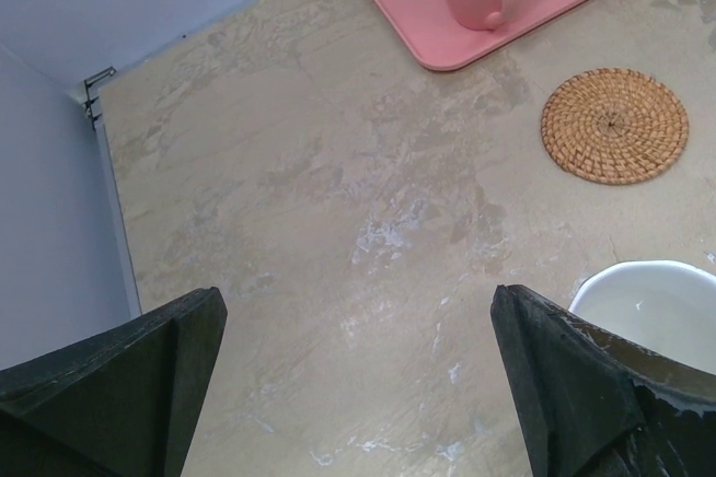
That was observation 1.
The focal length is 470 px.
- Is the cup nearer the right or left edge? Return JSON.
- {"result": "right"}
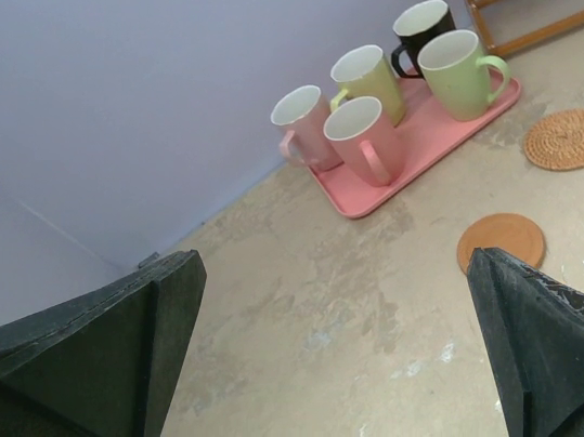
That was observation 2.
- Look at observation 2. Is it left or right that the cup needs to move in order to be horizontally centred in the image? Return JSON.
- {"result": "left"}
